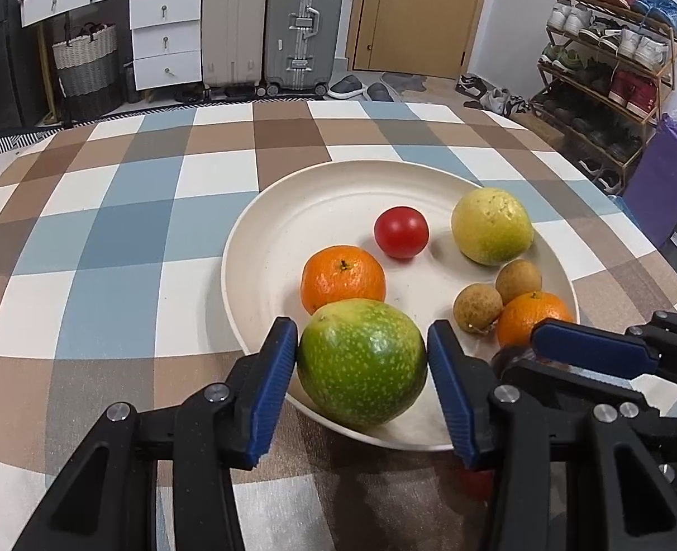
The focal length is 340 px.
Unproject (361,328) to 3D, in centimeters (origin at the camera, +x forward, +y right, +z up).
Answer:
(11.4, 0.7, -1.8)

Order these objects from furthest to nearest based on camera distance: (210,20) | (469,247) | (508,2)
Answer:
1. (508,2)
2. (210,20)
3. (469,247)

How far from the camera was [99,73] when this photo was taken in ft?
3.944

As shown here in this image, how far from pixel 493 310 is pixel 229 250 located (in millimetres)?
137

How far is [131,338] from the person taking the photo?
15.9 cm

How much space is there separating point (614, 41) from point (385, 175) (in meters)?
1.590

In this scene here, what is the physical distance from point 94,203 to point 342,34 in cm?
237.4

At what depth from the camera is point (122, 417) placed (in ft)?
0.228

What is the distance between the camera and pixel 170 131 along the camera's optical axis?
308 mm

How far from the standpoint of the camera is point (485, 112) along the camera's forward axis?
43.3 cm

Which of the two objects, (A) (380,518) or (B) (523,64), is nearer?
(A) (380,518)

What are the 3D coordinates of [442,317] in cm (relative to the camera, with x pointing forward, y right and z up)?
(18.3, 5.7, -2.4)

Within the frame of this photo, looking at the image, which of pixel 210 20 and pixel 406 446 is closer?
pixel 406 446

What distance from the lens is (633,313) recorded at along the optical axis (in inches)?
7.69

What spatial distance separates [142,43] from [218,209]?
5.530ft

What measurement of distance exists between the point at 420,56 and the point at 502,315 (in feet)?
8.934

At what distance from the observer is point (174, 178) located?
0.254 metres

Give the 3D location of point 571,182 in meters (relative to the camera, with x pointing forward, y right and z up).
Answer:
(0.322, 0.269, 0.102)

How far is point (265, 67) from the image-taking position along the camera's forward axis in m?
1.509

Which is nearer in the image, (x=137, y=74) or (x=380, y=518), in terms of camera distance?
(x=380, y=518)

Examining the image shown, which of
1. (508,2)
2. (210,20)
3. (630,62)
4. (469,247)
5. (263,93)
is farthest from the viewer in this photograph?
(508,2)

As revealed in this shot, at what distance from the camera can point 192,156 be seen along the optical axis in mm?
278

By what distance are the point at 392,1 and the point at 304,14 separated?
1.004m
